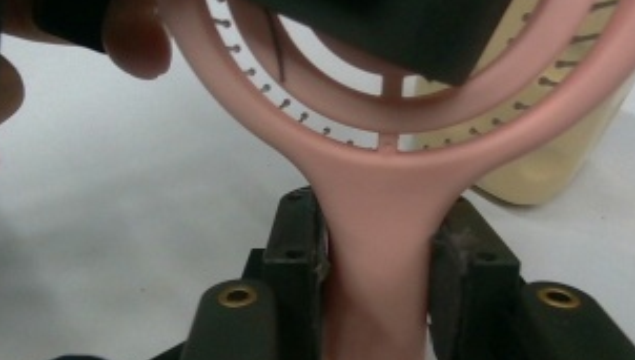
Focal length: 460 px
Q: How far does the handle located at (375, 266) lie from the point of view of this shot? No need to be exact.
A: Roughly 76mm.
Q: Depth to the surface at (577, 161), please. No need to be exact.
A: Roughly 200mm.
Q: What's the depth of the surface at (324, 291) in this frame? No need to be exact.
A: Roughly 84mm.
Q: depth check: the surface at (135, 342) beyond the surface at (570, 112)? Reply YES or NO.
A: YES.
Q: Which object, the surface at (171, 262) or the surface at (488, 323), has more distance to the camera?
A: The surface at (171, 262).
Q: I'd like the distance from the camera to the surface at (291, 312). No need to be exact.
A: Roughly 72mm.
